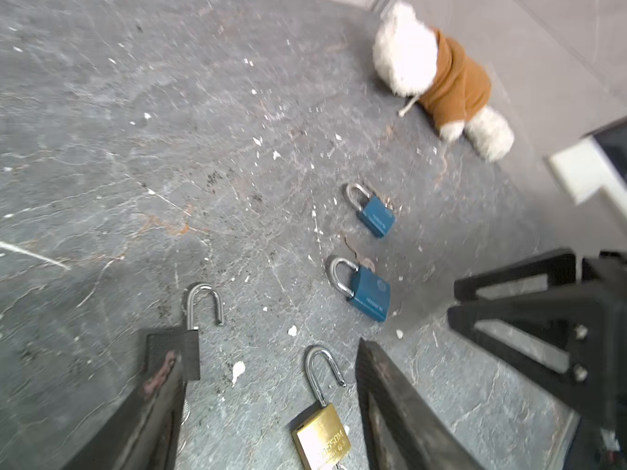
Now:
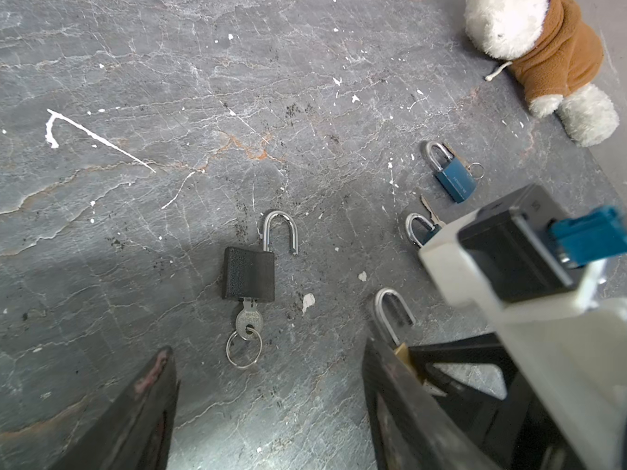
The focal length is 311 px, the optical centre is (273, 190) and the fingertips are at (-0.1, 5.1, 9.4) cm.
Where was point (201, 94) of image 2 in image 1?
[118, 179]
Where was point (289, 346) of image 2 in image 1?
[220, 422]
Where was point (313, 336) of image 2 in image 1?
[245, 405]
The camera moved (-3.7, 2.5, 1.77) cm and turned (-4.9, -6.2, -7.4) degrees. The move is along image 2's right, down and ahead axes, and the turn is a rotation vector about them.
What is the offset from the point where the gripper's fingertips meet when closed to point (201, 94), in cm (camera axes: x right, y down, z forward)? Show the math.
Match in image 1: (118, 179)
Lens distortion: small, but non-square pixels can throw off triangulation
Depth by eye ≈ 23.8 cm
Right of the camera ≈ -5.5 cm
Down from the camera ≈ -6.9 cm
From the fingertips = (right, down, depth) − fingertips = (-5.5, -6.9, 23.8) − (-0.1, 5.1, 9.4) = (-5.4, -12.0, 14.4) cm
If I closed now, would that point be between the fingertips? no
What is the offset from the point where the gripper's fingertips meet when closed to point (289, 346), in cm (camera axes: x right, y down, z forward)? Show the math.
Match in image 1: (220, 422)
Lens distortion: small
Corrected for the turn = (220, 422) rotated by (4.9, 6.2, 7.4) degrees = (230, 374)
Shift in x = 230 − 289 = -59 px
Pixels from centre = 230 − 273 = -43 px
Depth = (focal length × move right − pixels from centre × move ahead) / shift = (311 × (-3.7) − (-43) × 1.77) / (-59) = (-1150.7 − (-76.11)) / (-59) = -1074.59 / (-59) = 18.2 cm
Right of the camera ≈ 1.0 cm
Down from the camera ≈ 8.5 cm
From the fingertips = (right, down, depth) − fingertips = (1.0, 8.5, 18.2) − (-0.1, 5.1, 9.4) = (1.1, 3.4, 8.8) cm
If I closed now, would that point be between the fingertips? no
